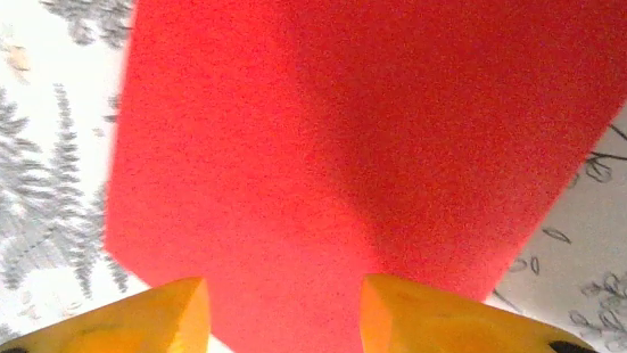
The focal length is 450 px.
Query: Depth estimate for the red sheet @ (386,47), please. In mm, please.
Result: That's 87 mm.
Query: I'd like to know the vertical offset, gripper frame, from my fingers' line to the red sheet @ (386,47). In mm, please.
Result: Approximately 49 mm up.
Query: Which direction, left or right, aligns the end effector with the red sheet @ (386,47)?
Result: My answer: right.
